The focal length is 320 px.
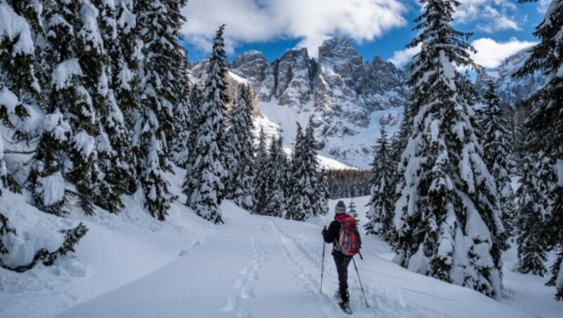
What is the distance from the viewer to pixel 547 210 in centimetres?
2106

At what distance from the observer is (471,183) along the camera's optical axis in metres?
12.1

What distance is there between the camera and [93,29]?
8641 millimetres

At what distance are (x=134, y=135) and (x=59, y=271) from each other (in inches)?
431

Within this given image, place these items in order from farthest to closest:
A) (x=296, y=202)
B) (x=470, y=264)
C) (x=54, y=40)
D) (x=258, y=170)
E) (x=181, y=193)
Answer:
(x=258, y=170) → (x=296, y=202) → (x=181, y=193) → (x=470, y=264) → (x=54, y=40)

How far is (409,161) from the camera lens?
560 inches

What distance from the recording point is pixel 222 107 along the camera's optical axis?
26.5 meters

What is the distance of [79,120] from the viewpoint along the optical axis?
8.57 metres

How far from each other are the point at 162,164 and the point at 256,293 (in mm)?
12398

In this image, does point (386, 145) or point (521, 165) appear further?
point (521, 165)

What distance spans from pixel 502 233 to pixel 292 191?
36210 mm

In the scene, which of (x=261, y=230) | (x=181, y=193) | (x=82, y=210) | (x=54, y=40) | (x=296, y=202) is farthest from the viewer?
(x=296, y=202)

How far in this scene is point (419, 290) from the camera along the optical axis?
812 centimetres

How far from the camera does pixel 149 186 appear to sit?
53.2ft

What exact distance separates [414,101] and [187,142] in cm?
3719

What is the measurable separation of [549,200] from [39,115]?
82.2ft

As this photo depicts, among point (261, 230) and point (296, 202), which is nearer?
point (261, 230)

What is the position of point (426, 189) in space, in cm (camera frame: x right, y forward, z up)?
(597, 1332, -126)

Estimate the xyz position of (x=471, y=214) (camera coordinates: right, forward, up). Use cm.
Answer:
(728, 1239, -212)

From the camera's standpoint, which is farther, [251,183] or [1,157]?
[251,183]

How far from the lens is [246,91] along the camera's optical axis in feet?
137

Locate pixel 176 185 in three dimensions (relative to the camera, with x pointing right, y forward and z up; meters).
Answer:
(-12.66, 39.09, -3.20)

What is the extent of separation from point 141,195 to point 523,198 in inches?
1056
